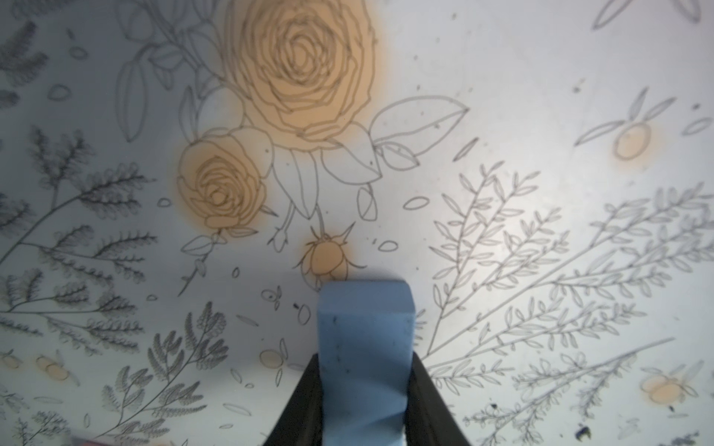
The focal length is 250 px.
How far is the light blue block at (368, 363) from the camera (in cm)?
7.6
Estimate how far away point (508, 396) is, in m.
0.098
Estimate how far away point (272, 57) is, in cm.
6.3
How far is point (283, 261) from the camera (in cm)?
8.4
